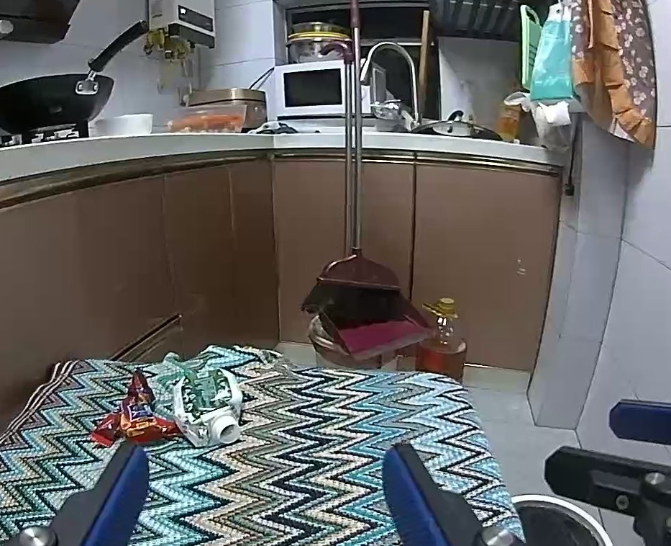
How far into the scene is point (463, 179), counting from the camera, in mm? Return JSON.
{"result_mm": 1266}
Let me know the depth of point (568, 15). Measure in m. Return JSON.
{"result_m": 0.88}
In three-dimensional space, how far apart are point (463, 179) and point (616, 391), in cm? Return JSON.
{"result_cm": 73}
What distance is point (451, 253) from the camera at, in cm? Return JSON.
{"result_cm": 134}
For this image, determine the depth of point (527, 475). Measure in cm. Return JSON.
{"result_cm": 101}
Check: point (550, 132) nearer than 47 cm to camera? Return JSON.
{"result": false}
